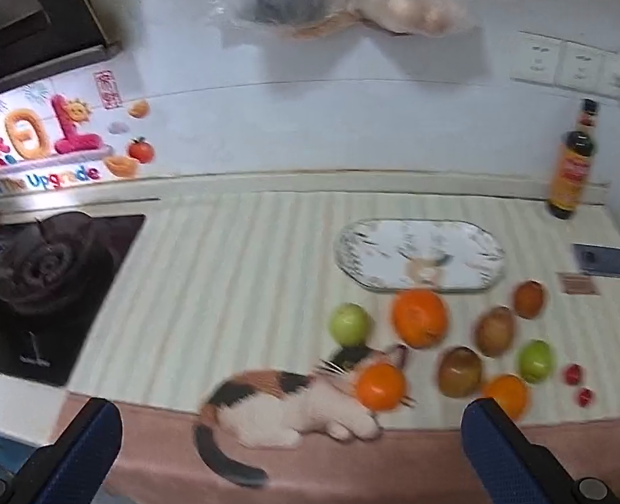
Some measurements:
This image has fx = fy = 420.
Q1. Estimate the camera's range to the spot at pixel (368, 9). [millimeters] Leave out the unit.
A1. 514

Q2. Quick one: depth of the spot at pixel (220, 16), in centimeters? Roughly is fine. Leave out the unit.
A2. 47

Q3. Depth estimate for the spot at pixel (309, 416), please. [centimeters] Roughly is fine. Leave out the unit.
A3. 49

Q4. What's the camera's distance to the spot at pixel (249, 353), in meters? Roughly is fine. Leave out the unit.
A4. 0.56

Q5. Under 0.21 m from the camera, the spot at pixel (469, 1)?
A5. No.

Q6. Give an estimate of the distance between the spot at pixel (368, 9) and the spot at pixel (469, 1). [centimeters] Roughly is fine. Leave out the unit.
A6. 14

